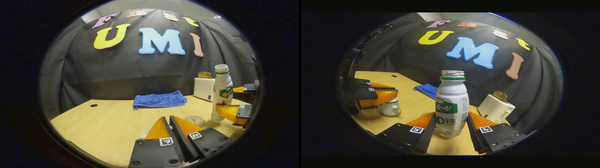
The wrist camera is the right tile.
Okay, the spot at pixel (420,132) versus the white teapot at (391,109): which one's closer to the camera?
Going with the spot at pixel (420,132).
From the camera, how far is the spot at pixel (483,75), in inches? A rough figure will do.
I'd estimate 19 inches.
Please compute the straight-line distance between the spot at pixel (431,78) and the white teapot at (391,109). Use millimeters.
The distance is about 498 millimeters.
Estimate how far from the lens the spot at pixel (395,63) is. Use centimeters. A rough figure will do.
About 62 centimeters.
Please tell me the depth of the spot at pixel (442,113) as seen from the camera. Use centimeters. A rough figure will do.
12 centimeters from the camera.
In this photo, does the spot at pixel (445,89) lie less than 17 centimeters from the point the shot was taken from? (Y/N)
Y.
